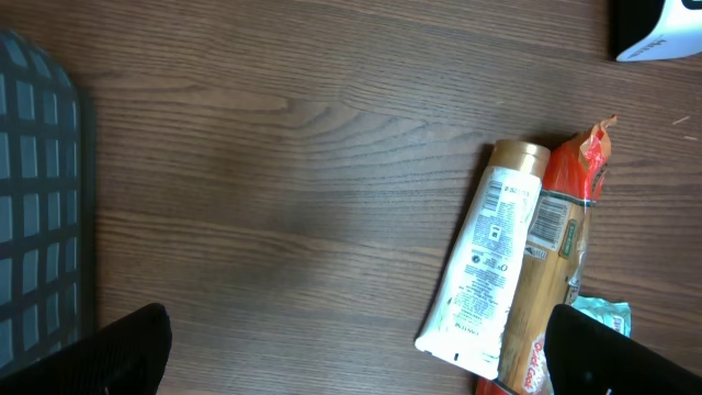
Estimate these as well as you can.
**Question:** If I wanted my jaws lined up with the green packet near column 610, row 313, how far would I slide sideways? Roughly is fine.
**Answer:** Right by 26 cm

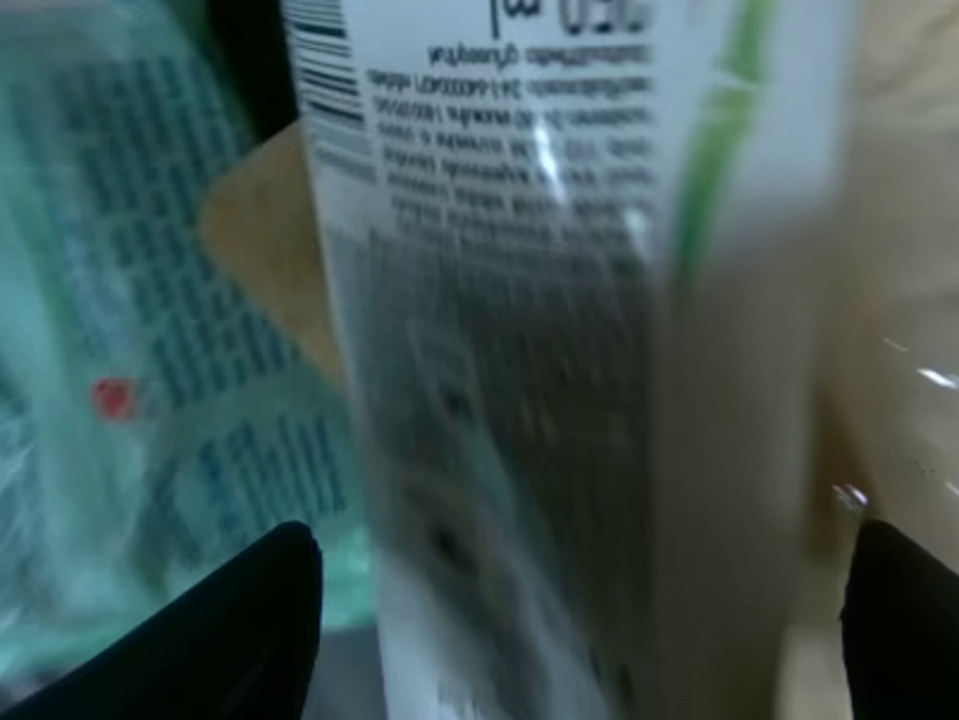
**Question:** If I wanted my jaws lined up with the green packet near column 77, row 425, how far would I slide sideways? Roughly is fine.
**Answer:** Left by 6 cm

